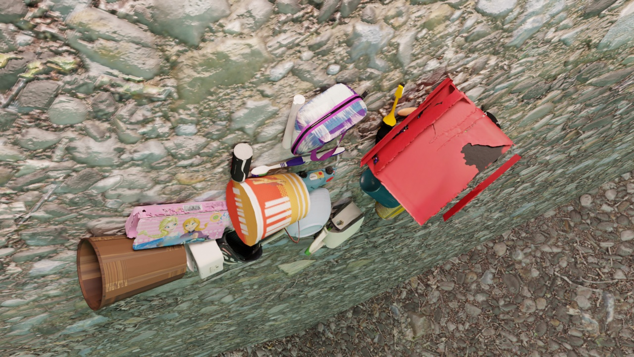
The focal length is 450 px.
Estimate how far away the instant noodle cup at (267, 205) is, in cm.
85.6
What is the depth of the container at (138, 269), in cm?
87.7
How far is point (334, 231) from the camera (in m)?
1.146
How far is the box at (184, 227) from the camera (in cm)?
87.1
